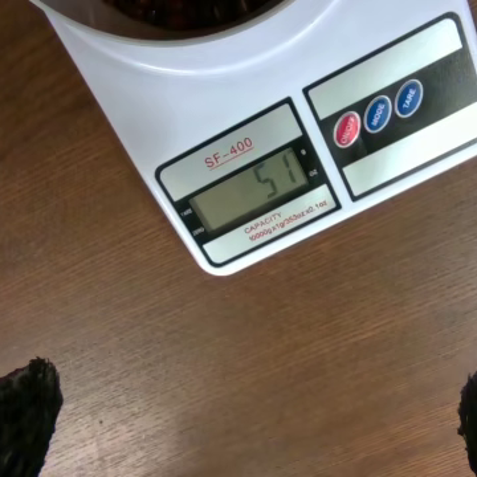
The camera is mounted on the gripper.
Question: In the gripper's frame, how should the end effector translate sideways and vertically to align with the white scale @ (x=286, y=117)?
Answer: right by 8 mm, then up by 38 mm

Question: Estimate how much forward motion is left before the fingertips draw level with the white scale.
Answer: 118 mm

